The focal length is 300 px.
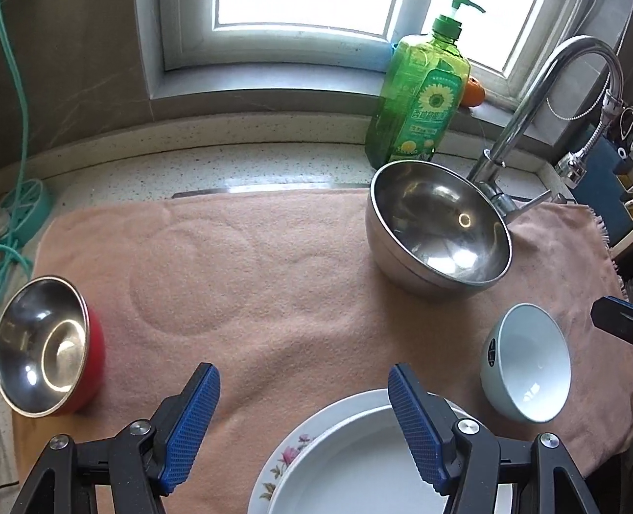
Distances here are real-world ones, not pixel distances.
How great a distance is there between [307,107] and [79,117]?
13.23 inches

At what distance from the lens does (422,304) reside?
270 mm

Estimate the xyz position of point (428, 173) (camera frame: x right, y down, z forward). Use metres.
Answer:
(0.114, -0.088, 0.286)

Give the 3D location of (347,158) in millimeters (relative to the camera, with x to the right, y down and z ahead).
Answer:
(46, -146, 430)

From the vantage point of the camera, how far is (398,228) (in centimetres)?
26.4

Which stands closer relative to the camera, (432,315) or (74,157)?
(432,315)

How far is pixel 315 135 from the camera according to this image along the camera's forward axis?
1.408ft

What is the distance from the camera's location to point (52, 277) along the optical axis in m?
0.166

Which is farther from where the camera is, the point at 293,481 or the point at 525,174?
the point at 525,174

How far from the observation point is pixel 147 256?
0.833 ft

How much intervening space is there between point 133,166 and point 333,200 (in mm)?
291

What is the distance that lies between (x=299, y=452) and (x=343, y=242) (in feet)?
0.641

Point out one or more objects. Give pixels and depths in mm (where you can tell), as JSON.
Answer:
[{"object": "pink towel", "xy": [271, 276], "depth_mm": 264}, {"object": "desk", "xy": [211, 169], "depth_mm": 378}, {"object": "floral plate", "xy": [280, 467]}]

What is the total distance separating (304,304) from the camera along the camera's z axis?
254mm

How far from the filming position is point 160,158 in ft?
1.242

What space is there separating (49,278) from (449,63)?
0.443 metres

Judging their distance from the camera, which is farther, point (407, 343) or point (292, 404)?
point (407, 343)

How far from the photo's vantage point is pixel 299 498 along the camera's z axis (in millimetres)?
140
